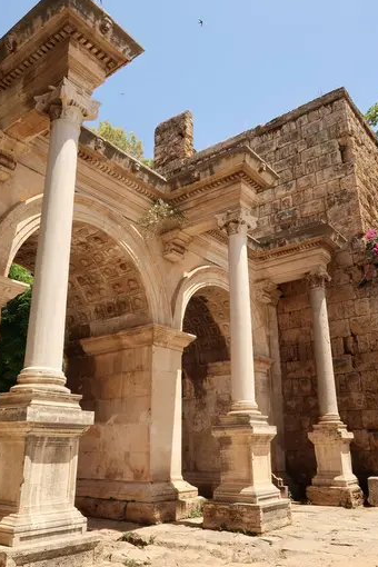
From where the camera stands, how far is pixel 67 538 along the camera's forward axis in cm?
407

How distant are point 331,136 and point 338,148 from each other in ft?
1.43

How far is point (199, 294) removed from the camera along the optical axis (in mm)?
10763

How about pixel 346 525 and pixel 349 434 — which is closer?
pixel 346 525

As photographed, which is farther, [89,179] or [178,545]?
[89,179]

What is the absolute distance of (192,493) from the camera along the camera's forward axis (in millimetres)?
7911

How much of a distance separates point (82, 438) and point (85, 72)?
239 inches

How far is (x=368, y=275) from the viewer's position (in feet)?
36.5

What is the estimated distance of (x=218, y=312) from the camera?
449 inches

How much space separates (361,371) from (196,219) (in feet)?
17.3

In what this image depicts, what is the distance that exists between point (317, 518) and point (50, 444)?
17.5 ft

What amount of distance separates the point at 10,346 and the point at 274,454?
1142cm

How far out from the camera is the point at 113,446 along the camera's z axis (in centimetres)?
816

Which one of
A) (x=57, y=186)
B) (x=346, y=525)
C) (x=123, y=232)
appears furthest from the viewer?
(x=123, y=232)

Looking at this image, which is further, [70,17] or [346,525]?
[346,525]

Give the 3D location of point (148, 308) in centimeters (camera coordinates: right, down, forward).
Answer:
(-71, 44, 851)

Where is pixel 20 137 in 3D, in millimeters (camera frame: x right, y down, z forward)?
(-2244, -1946, 6505)

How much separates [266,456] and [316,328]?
4270mm

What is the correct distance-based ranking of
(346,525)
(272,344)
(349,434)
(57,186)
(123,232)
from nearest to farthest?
(57,186) → (346,525) → (123,232) → (349,434) → (272,344)

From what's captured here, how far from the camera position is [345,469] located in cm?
967

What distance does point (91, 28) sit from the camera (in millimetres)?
5457

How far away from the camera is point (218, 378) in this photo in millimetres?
11438

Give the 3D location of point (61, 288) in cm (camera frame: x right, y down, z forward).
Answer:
(-130, 5, 495)
